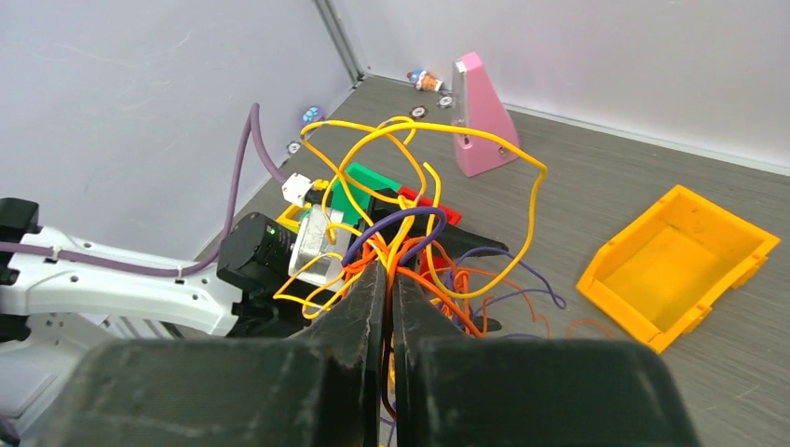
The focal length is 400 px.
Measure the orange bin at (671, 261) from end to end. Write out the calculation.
Actual size ~ 18.4 cm
Opposite edges: (613, 318), (730, 212)
Apparent size = sqrt((730 - 613)**2 + (318 - 212)**2) = 158 px
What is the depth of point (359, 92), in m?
0.976
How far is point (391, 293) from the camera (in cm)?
11.2
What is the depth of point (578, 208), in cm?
62.5
